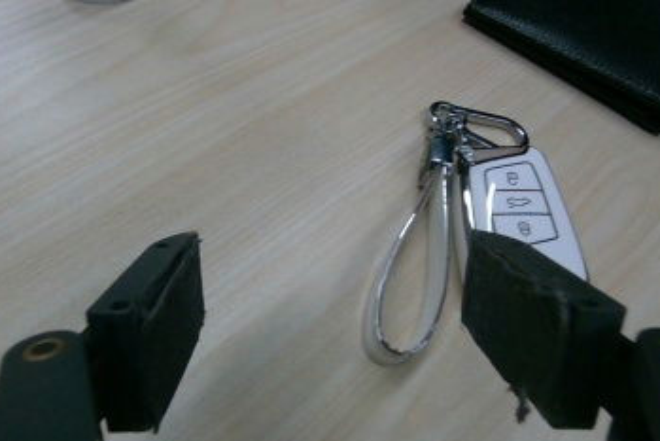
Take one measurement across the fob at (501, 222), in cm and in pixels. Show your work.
Physical size: about 3.8 cm
Edges: (457, 230), (565, 212)
Size in the image = sqrt((565 - 457)^2 + (230 - 212)^2) = 109 px
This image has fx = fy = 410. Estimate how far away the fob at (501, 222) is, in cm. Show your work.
Distance from the camera = focal length * physical size / size in the image = 410 * 3.8 / 109 = 14.3 cm
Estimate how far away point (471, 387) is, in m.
0.13
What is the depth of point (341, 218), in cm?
15.6
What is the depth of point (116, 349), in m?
0.07
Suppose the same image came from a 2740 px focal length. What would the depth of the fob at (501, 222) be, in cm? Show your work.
Distance from the camera = focal length * physical size / size in the image = 2740 * 3.8 / 109 = 95.5 cm
